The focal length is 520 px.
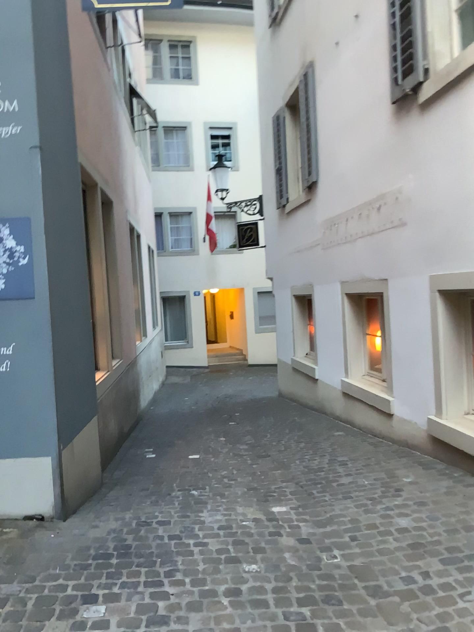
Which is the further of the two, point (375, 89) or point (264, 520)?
point (375, 89)

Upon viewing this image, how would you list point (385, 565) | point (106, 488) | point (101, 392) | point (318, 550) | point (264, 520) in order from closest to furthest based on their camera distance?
point (385, 565) < point (318, 550) < point (264, 520) < point (106, 488) < point (101, 392)

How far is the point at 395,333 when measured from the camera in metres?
4.96

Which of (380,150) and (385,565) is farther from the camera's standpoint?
(380,150)

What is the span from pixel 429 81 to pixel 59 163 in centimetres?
280

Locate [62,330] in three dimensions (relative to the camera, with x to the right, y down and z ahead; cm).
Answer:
(-114, 14, 343)

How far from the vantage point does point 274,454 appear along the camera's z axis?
495 centimetres

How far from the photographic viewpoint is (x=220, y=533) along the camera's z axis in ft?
9.94

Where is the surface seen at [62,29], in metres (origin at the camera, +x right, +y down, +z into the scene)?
(-1.29, -2.06, 3.87)

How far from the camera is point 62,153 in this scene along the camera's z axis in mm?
3705

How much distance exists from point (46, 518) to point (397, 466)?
260cm

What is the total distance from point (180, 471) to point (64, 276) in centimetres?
193

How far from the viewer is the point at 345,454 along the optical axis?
4.73 meters

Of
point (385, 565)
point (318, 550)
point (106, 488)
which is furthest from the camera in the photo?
point (106, 488)

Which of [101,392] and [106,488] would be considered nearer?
[106,488]

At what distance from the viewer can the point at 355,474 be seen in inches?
161

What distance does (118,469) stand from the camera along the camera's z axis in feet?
15.0

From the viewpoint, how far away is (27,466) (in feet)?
10.6

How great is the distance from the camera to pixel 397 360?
16.1 feet

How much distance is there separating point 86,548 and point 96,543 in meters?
0.07

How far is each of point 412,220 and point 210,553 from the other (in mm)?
3137

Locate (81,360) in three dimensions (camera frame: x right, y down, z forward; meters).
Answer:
(-1.14, 0.38, 3.88)

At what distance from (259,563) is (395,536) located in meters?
0.81
